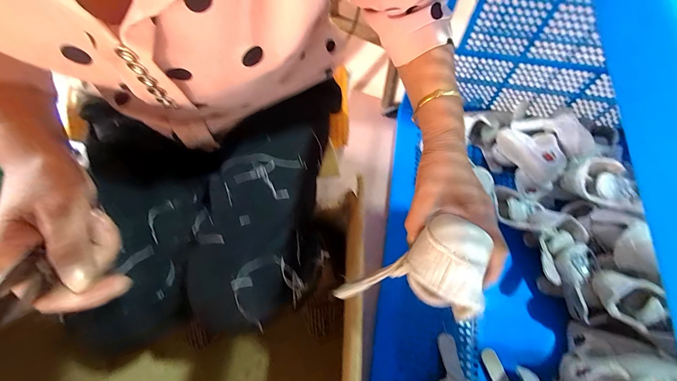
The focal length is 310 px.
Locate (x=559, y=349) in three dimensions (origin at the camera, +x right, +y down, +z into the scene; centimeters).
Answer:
(42.3, 30.3, 59.3)

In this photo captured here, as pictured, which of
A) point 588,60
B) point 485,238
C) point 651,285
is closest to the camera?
point 485,238

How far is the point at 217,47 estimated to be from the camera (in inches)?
8.40

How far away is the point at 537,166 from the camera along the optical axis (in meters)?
0.63

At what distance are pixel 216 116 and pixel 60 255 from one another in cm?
20.6

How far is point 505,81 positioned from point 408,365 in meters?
0.63

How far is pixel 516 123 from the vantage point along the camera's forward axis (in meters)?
0.71

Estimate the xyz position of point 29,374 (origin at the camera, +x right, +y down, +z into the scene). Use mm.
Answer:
(-452, 270, 455)

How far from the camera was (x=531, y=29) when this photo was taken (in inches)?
22.61

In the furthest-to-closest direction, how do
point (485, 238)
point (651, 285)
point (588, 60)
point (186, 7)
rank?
point (588, 60)
point (651, 285)
point (485, 238)
point (186, 7)

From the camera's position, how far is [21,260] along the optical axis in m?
0.19

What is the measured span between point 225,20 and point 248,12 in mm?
16

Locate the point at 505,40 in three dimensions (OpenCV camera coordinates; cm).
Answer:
(32.3, -29.0, 60.0)

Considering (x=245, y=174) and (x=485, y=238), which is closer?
(x=485, y=238)

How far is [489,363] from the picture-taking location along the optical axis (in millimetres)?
594

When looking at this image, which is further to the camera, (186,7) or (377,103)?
(377,103)

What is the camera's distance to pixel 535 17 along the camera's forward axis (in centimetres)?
55.3

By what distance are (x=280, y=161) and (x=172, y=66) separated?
0.15 m

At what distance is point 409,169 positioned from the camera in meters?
0.76

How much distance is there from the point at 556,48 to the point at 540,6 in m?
0.11

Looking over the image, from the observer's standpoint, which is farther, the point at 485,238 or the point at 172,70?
the point at 485,238

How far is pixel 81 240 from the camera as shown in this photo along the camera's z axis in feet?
0.67

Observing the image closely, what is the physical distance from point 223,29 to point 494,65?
2.045 feet
